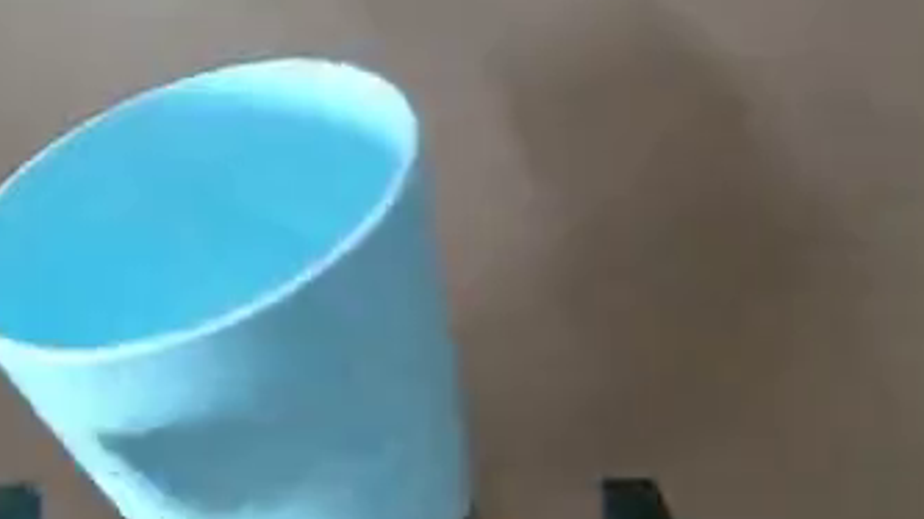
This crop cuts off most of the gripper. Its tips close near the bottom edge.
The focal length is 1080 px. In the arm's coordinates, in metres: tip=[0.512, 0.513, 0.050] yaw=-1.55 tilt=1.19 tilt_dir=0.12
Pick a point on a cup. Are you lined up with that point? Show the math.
Cup: at (203, 281)
Spot straight below the gripper: (330, 497)
Offset right in the picture ≈ -0.027 m
Offset up in the picture ≈ 0.056 m
Picture right, in the arm's axes = (cos(yaw), sin(yaw)) = (cos(-1.55), sin(-1.55)) = (0.021, -1.000)
Picture up, in the arm's axes = (-sin(yaw), cos(yaw)) = (1.000, 0.021)
Move = offset right * picture right + offset up * picture up = -0.027 * (0.021, -1.000) + 0.056 * (1.000, 0.021) = (0.055, 0.028) m
New position = tip + move = (0.512, 0.513) + (0.055, 0.028) = (0.567, 0.541) m
Distance to move = sqrt(0.055^2 + 0.028^2) = 0.062 m
Lined up (within 0.02 m)? 0.062 >= 0.02, so no
